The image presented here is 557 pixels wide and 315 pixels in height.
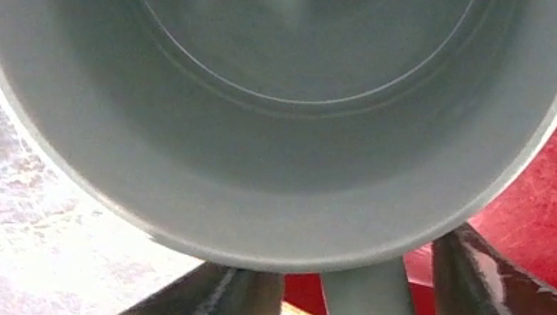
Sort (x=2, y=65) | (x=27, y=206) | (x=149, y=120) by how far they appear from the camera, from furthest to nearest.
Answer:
(x=27, y=206) → (x=149, y=120) → (x=2, y=65)

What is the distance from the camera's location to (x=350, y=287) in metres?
0.110

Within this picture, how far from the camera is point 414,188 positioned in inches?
3.72

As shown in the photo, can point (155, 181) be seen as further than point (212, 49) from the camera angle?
No

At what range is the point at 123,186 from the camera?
0.093m

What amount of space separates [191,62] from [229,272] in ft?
0.154

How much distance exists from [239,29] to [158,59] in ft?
0.068

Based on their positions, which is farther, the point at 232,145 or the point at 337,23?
the point at 337,23

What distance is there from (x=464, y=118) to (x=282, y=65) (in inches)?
1.82

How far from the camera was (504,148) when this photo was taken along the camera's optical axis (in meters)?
0.087

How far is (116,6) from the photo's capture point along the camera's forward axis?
0.115m

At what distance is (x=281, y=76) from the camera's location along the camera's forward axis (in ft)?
0.432

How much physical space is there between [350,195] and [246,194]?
0.017 meters

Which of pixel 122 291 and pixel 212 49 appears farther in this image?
pixel 122 291

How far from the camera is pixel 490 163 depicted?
88 millimetres

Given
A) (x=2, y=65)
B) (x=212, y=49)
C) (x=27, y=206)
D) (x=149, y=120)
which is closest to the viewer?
(x=2, y=65)

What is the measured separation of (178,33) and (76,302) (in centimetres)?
13.6

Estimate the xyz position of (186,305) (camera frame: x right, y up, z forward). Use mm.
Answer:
(-13, -21, 91)

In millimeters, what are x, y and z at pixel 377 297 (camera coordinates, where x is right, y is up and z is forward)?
(18, -25, 110)

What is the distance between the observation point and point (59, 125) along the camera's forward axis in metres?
0.090

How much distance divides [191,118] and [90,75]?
0.020 m

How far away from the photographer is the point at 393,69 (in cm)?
12.6

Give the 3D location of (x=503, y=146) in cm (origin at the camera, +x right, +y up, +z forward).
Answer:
(3.3, 0.2, 8.7)
